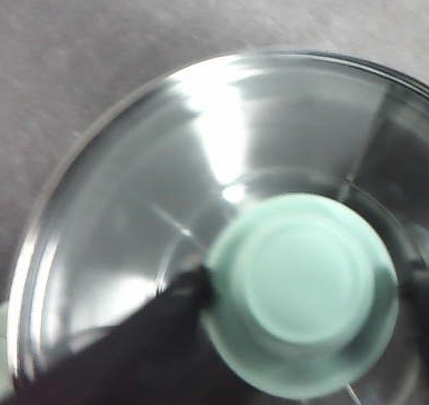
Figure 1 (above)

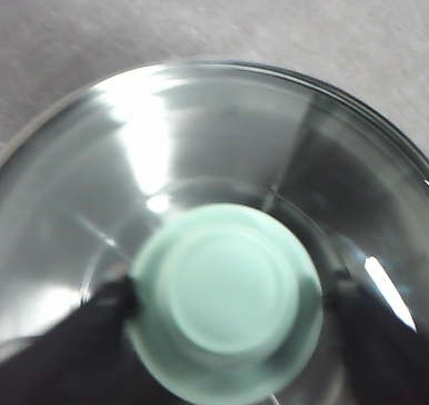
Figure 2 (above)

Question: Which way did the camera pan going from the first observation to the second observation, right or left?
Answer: Right.

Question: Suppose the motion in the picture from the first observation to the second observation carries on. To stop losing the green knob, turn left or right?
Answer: Left.

